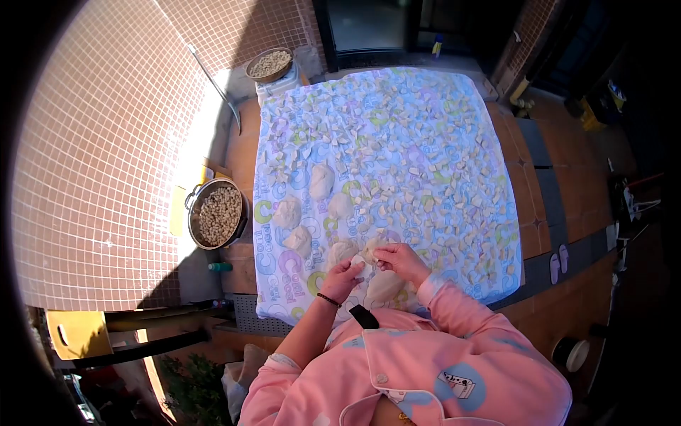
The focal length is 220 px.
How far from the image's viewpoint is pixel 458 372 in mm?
186

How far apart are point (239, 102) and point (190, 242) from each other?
139.0 centimetres

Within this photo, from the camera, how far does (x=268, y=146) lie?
2.417 ft

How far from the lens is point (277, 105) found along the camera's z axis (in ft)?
2.519

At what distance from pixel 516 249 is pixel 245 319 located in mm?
1598

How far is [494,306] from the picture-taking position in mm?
1081

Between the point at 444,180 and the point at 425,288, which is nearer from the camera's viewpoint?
the point at 425,288

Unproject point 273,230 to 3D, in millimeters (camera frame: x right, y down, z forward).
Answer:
(-224, 50, 660)

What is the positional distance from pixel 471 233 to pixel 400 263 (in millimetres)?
293

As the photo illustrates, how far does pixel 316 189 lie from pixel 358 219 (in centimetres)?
15.8

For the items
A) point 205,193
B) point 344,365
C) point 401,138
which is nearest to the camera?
point 344,365

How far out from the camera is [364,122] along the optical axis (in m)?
0.702

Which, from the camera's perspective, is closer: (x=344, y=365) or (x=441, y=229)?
(x=344, y=365)

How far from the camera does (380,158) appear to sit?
65.9 centimetres

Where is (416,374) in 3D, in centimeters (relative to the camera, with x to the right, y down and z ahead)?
(8.9, 20.0, 20.9)

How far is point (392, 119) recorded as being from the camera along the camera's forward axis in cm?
69.1

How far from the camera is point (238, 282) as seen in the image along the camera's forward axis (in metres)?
1.386

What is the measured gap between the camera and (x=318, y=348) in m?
0.386

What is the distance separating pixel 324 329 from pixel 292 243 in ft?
0.952

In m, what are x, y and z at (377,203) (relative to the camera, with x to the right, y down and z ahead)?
(0.095, -0.031, 0.633)

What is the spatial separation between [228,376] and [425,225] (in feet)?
3.628

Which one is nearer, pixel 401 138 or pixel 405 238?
pixel 405 238

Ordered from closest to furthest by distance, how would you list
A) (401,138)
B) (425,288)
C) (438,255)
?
(425,288) → (438,255) → (401,138)
